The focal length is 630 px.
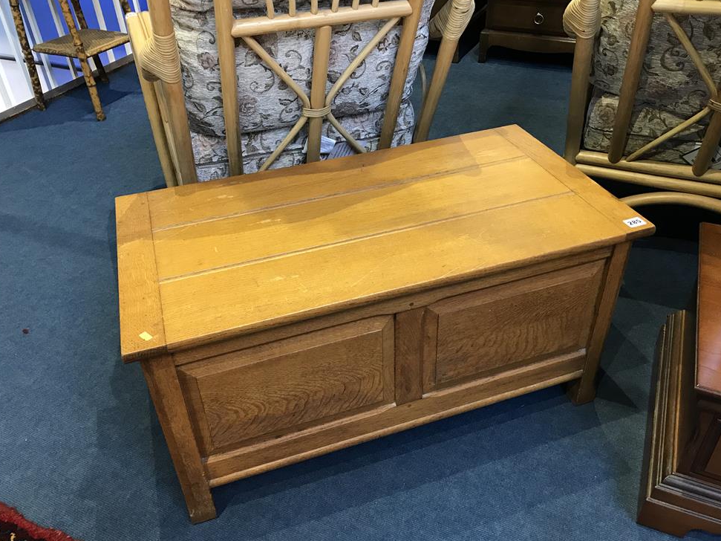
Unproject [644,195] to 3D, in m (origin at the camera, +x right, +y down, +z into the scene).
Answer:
(0.74, -0.19, 1.63)

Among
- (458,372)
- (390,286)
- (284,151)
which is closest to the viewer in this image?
(390,286)

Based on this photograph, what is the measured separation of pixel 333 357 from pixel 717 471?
0.71 metres

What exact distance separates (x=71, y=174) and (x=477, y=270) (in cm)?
185

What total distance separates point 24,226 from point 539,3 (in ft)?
7.77

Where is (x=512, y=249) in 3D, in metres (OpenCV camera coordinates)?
(0.27, -0.04, 1.13)

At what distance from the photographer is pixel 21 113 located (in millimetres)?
2793

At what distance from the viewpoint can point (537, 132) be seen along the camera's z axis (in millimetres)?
2506

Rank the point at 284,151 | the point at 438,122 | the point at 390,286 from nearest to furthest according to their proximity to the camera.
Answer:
the point at 390,286
the point at 284,151
the point at 438,122

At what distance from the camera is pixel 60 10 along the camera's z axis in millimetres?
2981

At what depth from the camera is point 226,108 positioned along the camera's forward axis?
4.35 feet

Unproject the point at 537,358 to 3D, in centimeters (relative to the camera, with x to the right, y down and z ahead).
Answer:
(38, 19, 134)

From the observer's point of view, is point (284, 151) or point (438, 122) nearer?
point (284, 151)

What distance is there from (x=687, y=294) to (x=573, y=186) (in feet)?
2.27

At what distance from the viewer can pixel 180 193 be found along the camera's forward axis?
1.31 metres

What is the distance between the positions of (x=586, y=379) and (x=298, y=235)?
29.1 inches

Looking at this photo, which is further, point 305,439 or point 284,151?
point 284,151

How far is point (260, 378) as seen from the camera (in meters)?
1.09

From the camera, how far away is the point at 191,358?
1010 millimetres

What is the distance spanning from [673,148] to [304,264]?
41.7 inches

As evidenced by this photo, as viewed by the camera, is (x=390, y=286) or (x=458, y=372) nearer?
(x=390, y=286)

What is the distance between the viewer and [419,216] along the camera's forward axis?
1.22 meters

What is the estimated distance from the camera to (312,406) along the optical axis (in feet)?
3.85
